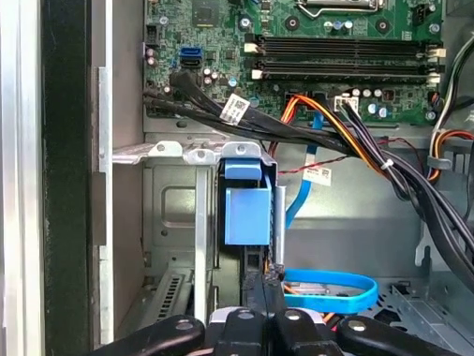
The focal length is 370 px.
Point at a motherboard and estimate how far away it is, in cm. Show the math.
Position in the image: (275, 6)
Endpoints: (146, 20), (441, 20)
Apparent size = 441 - 146 = 295 px
True size ≈ 24.2 cm
Depth = focal length · true size / apparent size = 370 · 24.2 / 295 = 30.4 cm
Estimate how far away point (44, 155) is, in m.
0.151
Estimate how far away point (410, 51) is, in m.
0.299
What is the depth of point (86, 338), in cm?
15.5
